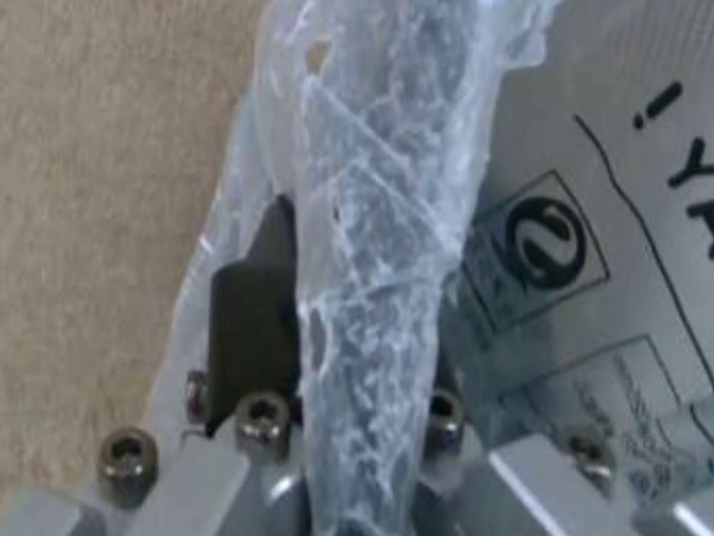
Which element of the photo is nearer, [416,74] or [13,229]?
[416,74]

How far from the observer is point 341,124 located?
0.360ft

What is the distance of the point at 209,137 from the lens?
0.365 meters

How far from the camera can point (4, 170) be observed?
0.334 metres

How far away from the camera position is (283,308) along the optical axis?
12.5 cm

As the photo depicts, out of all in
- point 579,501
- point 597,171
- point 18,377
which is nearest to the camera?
point 579,501

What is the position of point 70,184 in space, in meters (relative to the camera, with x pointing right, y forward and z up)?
(-0.154, 0.343, 0.034)

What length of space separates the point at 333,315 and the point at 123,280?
0.270m

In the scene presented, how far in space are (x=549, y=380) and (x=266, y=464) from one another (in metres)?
0.177

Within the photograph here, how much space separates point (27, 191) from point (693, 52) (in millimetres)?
298

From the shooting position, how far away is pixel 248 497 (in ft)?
0.305

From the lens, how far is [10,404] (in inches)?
13.01

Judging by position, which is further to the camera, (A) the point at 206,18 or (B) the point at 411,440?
(A) the point at 206,18

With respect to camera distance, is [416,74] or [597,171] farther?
[597,171]

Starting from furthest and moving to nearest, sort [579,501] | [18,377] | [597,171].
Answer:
[18,377] > [597,171] > [579,501]

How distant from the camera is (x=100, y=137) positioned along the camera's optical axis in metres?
0.349

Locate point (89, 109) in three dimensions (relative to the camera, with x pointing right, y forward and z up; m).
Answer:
(-0.145, 0.348, 0.065)

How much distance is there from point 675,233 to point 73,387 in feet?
0.906

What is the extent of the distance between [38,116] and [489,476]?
318 millimetres

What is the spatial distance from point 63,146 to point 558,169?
24.7 centimetres

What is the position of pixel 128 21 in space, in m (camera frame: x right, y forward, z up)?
(-0.125, 0.356, 0.102)

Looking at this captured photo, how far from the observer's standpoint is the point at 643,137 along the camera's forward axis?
233mm

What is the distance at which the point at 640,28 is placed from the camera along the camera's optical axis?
0.712 ft
